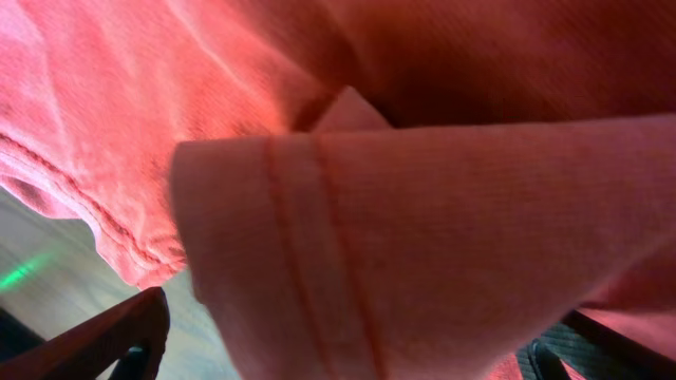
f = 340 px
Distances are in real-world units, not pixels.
distance from point (x=410, y=339) to point (x=563, y=345) is roughly 0.033m
distance from point (x=356, y=341) to point (x=412, y=226) is roughly 0.029m
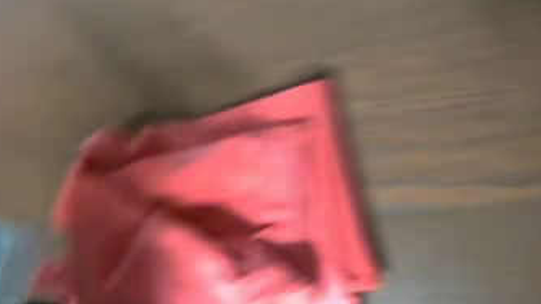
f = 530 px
distance from point (x=118, y=70) to point (x=401, y=126) is roughly 0.254m
distance from point (x=134, y=264) to point (x=488, y=125) is roughly 0.275m
